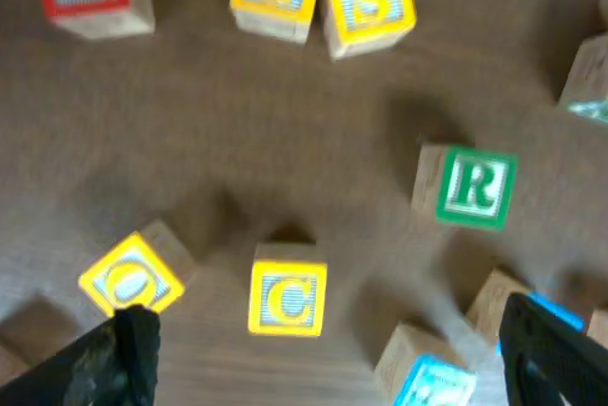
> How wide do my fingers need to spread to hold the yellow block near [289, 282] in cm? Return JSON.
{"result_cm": 3.0}
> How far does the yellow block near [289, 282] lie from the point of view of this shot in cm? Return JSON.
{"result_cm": 16.2}
